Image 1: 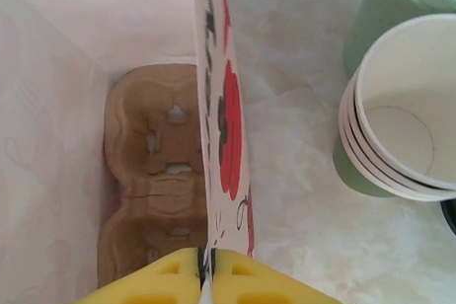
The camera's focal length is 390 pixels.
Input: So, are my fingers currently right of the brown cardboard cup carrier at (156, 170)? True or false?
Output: true
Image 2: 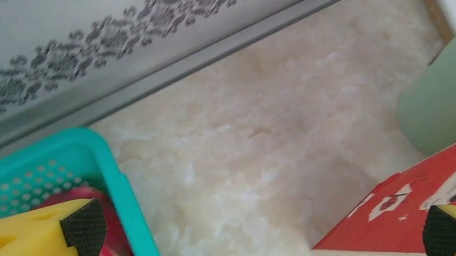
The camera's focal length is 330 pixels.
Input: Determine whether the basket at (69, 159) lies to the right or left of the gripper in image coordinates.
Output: left
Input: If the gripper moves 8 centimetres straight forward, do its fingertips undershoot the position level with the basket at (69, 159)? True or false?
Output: true
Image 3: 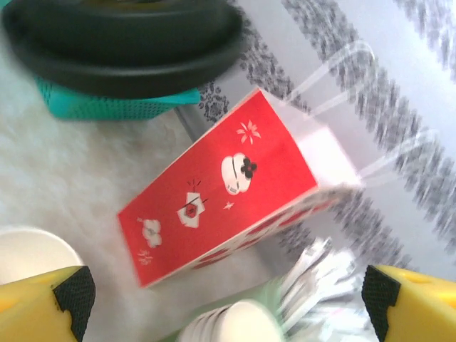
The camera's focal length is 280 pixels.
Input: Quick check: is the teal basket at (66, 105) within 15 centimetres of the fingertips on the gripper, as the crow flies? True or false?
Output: false
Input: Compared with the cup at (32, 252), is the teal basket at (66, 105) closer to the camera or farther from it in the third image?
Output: farther
